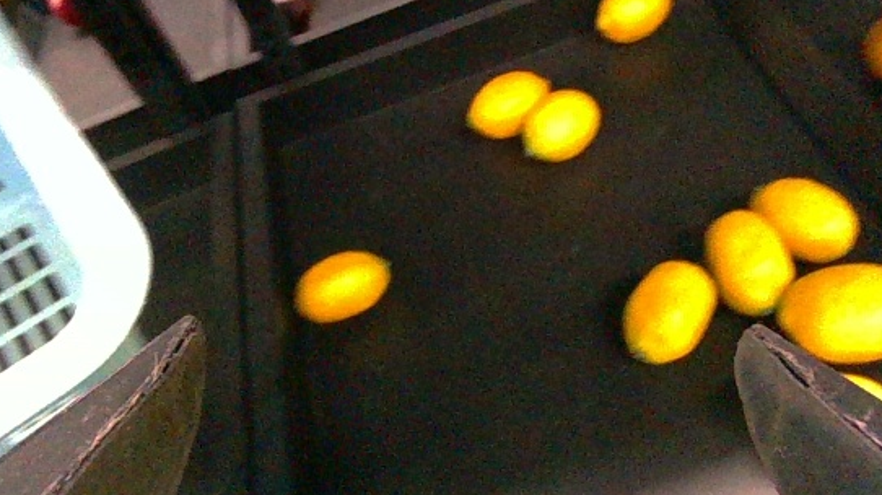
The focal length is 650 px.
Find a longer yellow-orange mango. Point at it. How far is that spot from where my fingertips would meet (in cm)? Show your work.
Where the fingertips would meet: at (468, 345), depth ≈ 10.0 cm
Longer yellow-orange mango: at (856, 311), depth ≈ 43.0 cm
Forward = object depth − fingertip depth = 43.0 − 10.0 = 33.0 cm
Right of the fingertips ≈ 28.7 cm
Down from the fingertips ≈ 5.2 cm
Straight-line distance = √(forward² + right² + down²) = √(33.0² + 28.7² + 5.2²) = 44.0 cm
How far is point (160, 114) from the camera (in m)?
0.80
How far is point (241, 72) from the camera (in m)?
0.83
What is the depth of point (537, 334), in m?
0.54
